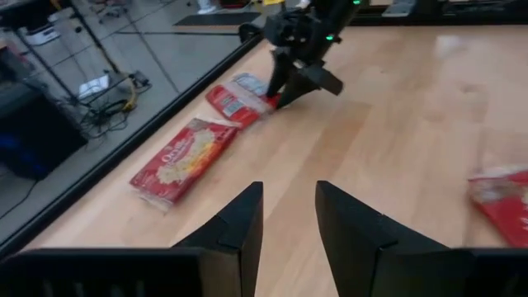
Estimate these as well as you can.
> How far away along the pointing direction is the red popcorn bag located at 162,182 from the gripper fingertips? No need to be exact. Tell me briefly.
About 244mm along the axis.
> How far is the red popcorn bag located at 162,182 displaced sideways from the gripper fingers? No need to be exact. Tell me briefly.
It's 159mm to the left.
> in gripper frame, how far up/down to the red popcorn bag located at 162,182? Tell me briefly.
The gripper should go 115mm down.
